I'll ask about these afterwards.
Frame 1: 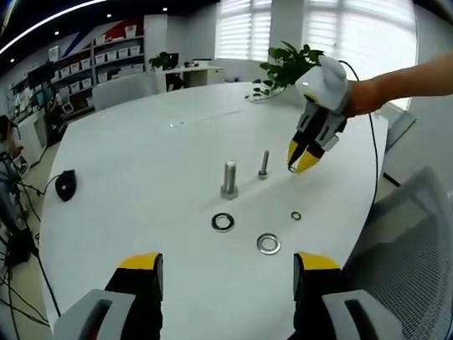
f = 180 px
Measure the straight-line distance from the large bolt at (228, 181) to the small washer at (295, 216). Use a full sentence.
As the crow flies, the large bolt at (228, 181) to the small washer at (295, 216) is 131 mm.
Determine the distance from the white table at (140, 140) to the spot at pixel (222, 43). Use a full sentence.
The distance of the white table at (140, 140) from the spot at pixel (222, 43) is about 4008 mm.
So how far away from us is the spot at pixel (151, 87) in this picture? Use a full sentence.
The distance from the camera to the spot at pixel (151, 87) is 931 mm.
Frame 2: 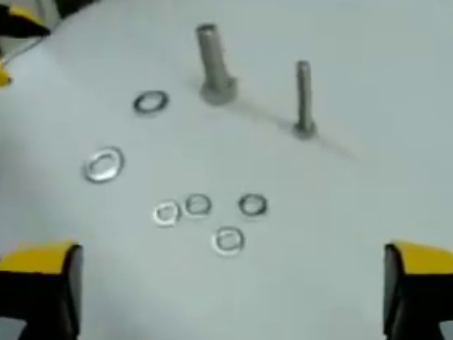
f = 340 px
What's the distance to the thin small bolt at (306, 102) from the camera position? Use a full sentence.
The camera sees the thin small bolt at (306, 102) at a depth of 228 mm.
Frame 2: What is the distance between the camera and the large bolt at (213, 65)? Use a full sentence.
In camera coordinates, the large bolt at (213, 65) has a depth of 269 mm.
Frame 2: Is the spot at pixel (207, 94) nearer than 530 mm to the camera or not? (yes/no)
Yes
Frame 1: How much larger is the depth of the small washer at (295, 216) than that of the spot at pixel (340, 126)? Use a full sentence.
The front-to-back separation from the spot at pixel (340, 126) back to the small washer at (295, 216) is 43 mm.
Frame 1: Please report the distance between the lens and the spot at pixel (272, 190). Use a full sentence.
The photo places the spot at pixel (272, 190) at a depth of 332 mm.
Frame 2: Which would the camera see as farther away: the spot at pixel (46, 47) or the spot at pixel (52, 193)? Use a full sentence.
Of the spot at pixel (46, 47) and the spot at pixel (52, 193), the one with the larger depth is the spot at pixel (46, 47).
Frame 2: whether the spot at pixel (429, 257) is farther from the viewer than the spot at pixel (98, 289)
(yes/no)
No
